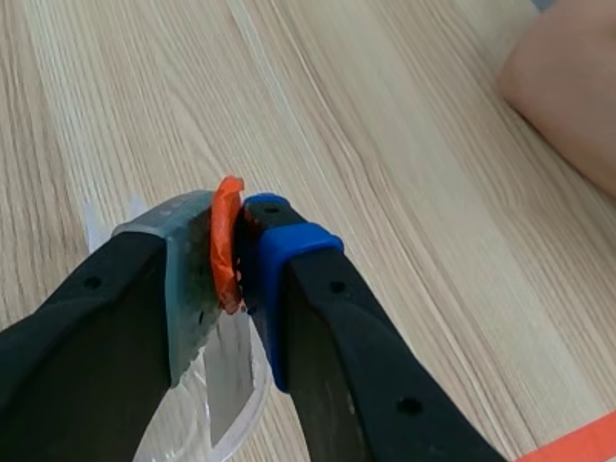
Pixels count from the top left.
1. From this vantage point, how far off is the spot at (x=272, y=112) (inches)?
Close to 15.6 inches.
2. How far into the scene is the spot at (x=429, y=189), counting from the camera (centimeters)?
The camera is 39.5 centimeters from the spot at (x=429, y=189).
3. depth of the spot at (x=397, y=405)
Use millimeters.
68 millimeters, roughly.
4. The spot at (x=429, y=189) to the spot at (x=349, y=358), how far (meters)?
Just about 0.331 meters.
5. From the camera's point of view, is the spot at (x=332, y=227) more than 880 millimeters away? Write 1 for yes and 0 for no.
0
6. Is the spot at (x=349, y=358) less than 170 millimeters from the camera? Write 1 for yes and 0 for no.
1
